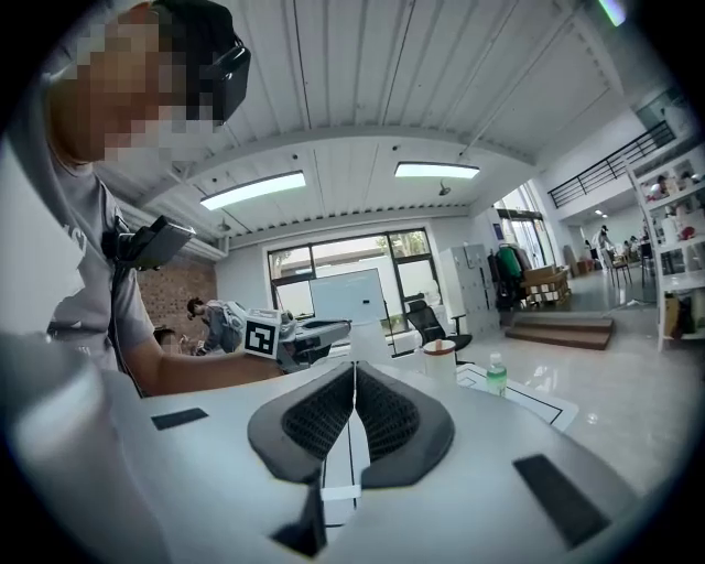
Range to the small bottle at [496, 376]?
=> 1.2 feet
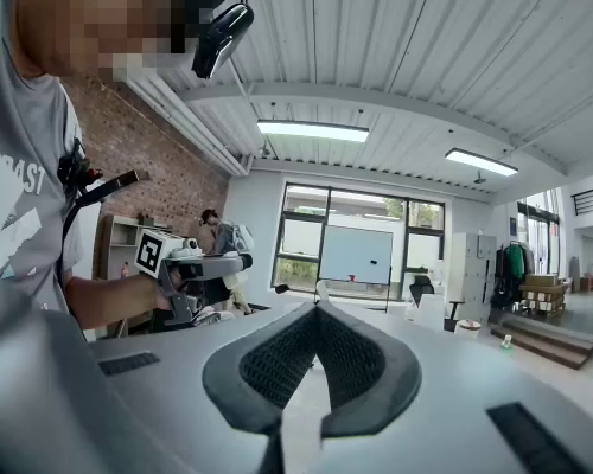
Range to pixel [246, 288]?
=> 11.2 feet
